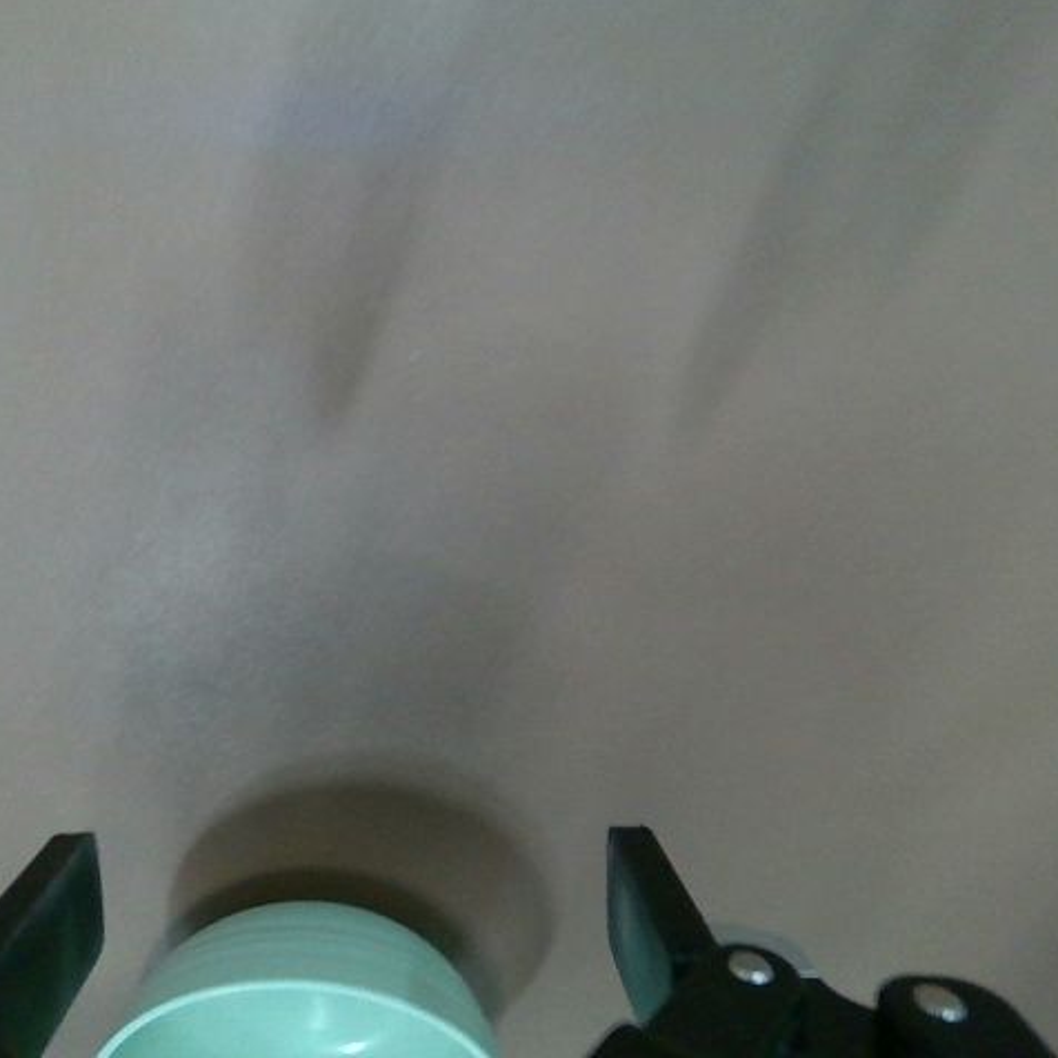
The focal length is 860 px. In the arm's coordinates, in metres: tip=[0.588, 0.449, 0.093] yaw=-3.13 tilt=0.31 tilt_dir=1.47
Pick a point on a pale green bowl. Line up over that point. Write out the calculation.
Pale green bowl: pixel (287, 979)
Where the gripper would land: (383, 600)
Offset right in the image ≈ -0.026 m
Offset up in the image ≈ -0.092 m
Image right, in the arm's axes = (cos(yaw), sin(yaw)) = (cos(-3.13), sin(-3.13)) = (-1.000, -0.012)
Image up, in the arm's axes = (-sin(yaw), cos(yaw)) = (0.012, -1.000)
Move = offset right × image right + offset up × image up = -0.026 × (-1.000, -0.012) + (-0.092) × (0.012, -1.000) = (0.025, 0.092) m
New position = tip + move = (0.588, 0.449) + (0.025, 0.092) = (0.613, 0.541) m
Length of the move = √(0.025² + 0.092²) = 0.095 m
Lined up already (within 0.02 m)? 0.095 ≥ 0.02, so no
